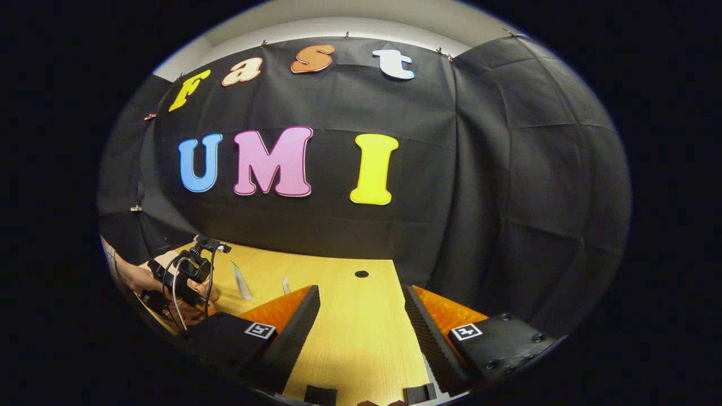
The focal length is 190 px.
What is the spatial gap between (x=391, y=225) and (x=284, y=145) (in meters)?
0.58

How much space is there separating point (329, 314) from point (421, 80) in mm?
1114

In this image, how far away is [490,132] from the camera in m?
0.53

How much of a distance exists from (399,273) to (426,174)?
539 mm

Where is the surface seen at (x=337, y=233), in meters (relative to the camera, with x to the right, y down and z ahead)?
(-0.103, 0.119, 0.748)

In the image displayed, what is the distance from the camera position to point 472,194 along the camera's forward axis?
657 millimetres

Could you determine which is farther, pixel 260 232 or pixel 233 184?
pixel 260 232

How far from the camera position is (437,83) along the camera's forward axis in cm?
62.5

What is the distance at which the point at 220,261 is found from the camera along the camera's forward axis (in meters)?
0.60

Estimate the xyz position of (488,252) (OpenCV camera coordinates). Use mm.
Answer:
(517, 206, 584)

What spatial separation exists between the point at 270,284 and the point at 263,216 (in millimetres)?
338

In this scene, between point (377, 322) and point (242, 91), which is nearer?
point (377, 322)

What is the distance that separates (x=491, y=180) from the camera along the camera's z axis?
57.1 centimetres

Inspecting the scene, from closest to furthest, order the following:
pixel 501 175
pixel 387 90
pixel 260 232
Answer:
pixel 501 175 < pixel 387 90 < pixel 260 232

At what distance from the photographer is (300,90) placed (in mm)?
582

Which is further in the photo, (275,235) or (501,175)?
(275,235)

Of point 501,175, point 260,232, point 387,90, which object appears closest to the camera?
point 501,175

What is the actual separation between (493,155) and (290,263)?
0.98 m

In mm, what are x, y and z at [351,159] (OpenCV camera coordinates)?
(-39, -212, 666)

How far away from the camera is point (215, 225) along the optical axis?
2.341ft

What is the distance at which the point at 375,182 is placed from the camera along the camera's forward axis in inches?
27.35

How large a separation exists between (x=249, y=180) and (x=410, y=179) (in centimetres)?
67.7

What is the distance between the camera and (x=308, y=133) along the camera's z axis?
0.63 m
